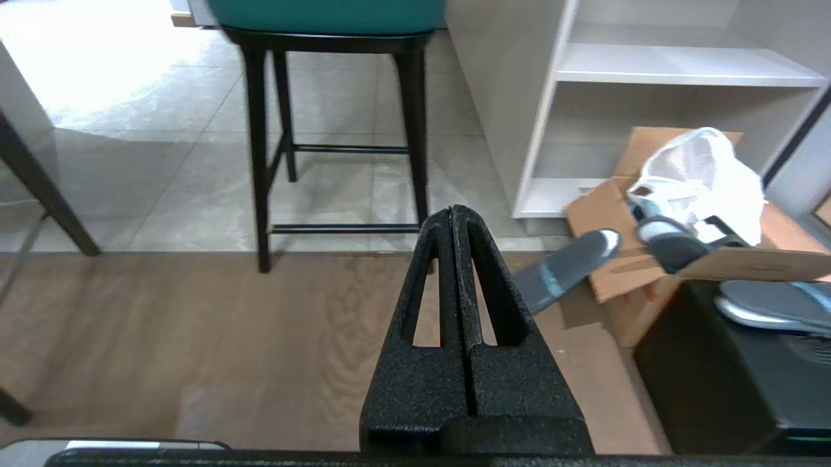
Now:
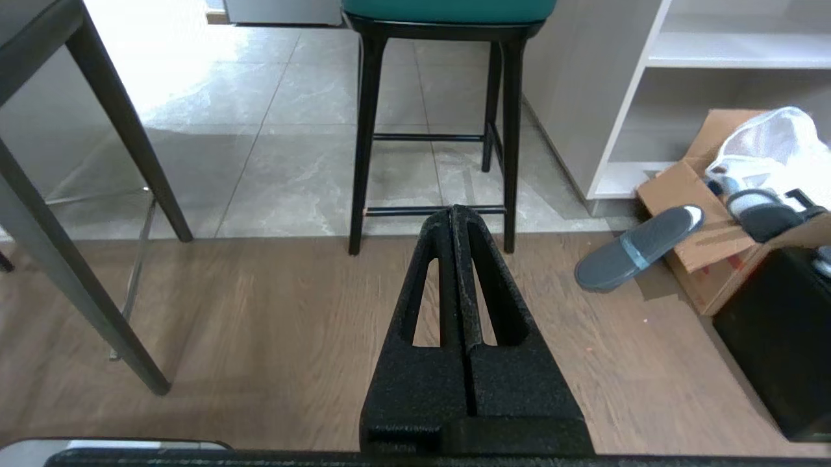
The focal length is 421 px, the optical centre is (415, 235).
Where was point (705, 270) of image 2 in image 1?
[624, 298]
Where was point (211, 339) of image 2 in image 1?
[93, 362]
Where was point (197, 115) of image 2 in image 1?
[138, 121]
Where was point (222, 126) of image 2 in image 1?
[161, 133]
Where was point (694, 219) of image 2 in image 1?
[610, 245]
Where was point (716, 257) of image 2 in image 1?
[627, 287]
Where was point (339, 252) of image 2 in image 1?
[249, 269]
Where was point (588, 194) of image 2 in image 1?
[514, 213]
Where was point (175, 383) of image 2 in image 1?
[39, 410]
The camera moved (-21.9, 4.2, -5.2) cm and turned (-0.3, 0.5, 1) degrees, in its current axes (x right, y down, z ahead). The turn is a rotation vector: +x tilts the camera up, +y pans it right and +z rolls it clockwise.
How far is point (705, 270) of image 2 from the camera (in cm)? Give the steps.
Match in image 1: (624, 298)
Lens distortion: small
Corrected for the turn = (624, 298) rotated by (0.3, -0.5, -1) degrees = (620, 292)
Parallax in x = 620 - 705 = -85 px
Pixels from centre = 620 - 415 = 205 px
Depth = (focal length * move right - pixels from centre * move ahead) / parallax = (421 * (-21.9) - 205 * (-5.2)) / (-85) = (-9219.9 - (-1066)) / (-85) = -8153.9 / (-85) = 95.9 cm
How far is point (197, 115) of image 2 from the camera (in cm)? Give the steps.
Match in image 1: (138, 121)
Lens distortion: small
Corrected for the turn = (138, 121) rotated by (0.3, -0.5, -1) degrees = (130, 123)
Parallax in x = 130 - 197 = -67 px
Pixels from centre = 130 - 415 = -285 px
Depth = (focal length * move right - pixels from centre * move ahead) / parallax = (421 * (-21.9) - (-285) * (-5.2)) / (-67) = (-9219.9 - 1482) / (-67) = -10701.9 / (-67) = 159.7 cm
